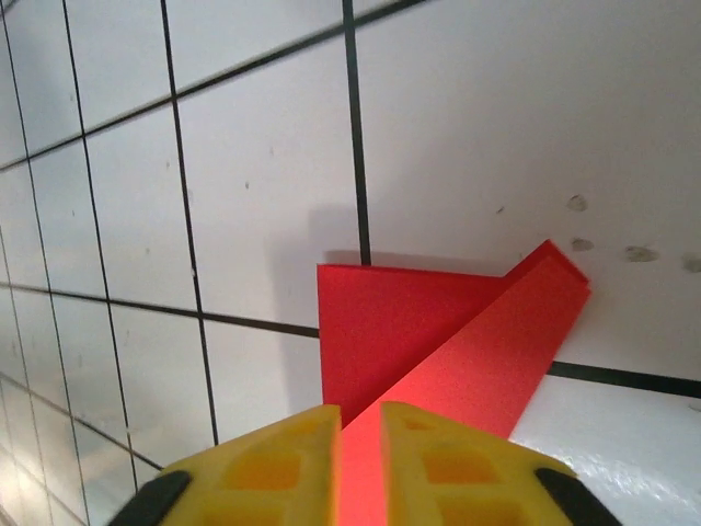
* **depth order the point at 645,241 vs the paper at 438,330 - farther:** the paper at 438,330
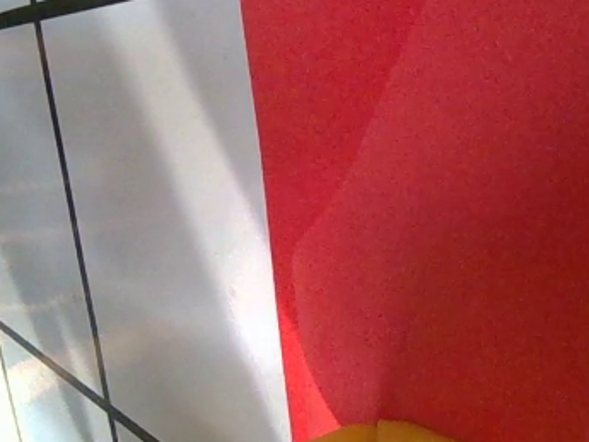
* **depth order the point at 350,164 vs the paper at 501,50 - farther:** the point at 350,164
